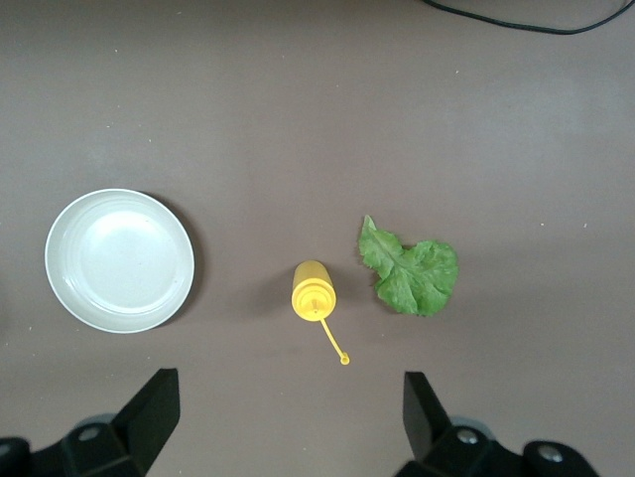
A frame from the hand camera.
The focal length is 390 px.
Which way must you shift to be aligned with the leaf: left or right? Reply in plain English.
The lateral correction needed for the leaf is to the right.
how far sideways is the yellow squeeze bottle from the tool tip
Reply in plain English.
Lining my fingers up with the yellow squeeze bottle takes a sideways move of 0.3 inches right.
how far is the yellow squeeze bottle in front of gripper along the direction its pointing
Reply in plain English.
Looking down the gripper's axis, the fingertips are behind the yellow squeeze bottle by 9.3 inches.
